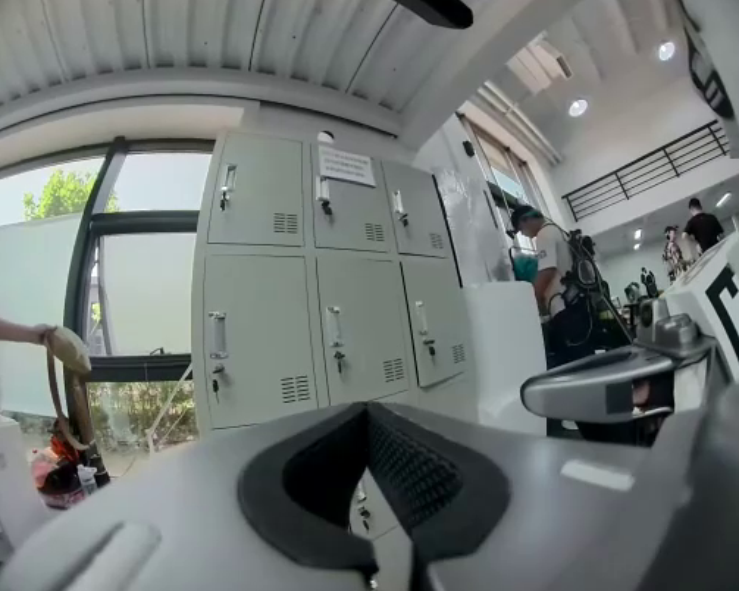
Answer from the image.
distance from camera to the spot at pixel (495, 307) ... 34.5 inches
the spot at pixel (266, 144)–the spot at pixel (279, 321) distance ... 22.8 inches
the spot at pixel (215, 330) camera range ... 17.8 inches
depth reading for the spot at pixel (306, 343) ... 21.5 inches
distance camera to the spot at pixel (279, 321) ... 20.8 inches
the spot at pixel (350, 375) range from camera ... 22.9 inches
